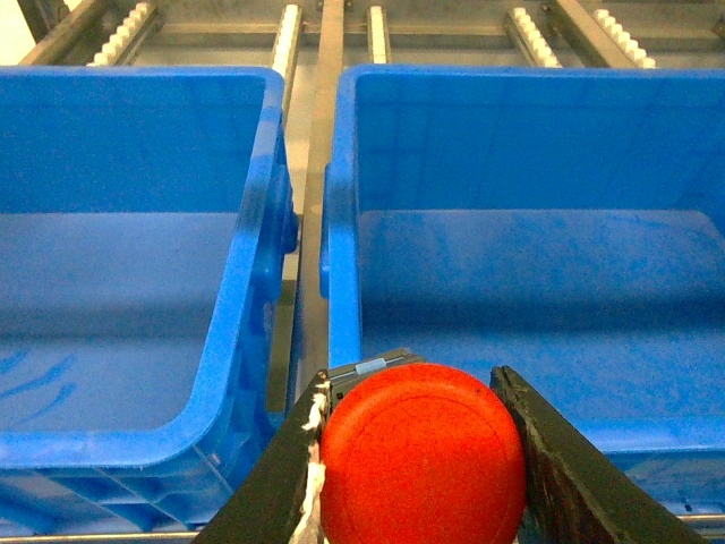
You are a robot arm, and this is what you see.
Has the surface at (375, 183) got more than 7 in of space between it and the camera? Yes
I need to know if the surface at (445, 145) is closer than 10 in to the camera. No
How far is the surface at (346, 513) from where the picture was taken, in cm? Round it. 7 cm
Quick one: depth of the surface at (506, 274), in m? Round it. 0.45 m
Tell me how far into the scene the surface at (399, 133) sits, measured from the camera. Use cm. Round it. 42 cm
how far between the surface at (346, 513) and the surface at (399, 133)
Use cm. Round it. 39 cm
